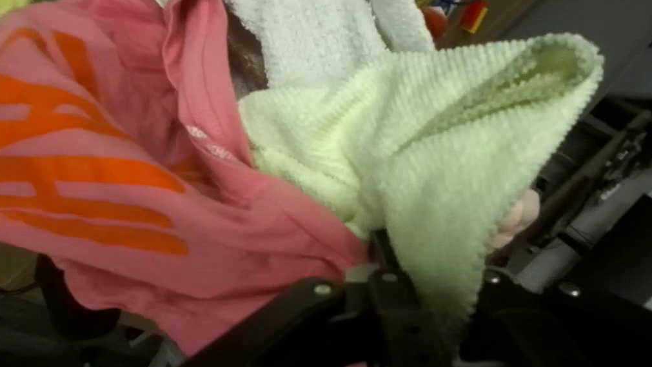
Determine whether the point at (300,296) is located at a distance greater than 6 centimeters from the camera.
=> yep
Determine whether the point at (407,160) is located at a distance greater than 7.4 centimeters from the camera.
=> yep
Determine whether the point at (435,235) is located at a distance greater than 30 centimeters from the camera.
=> nope
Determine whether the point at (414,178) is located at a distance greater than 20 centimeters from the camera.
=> nope
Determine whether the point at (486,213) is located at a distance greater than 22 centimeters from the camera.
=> nope
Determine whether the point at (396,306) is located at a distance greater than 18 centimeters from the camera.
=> nope
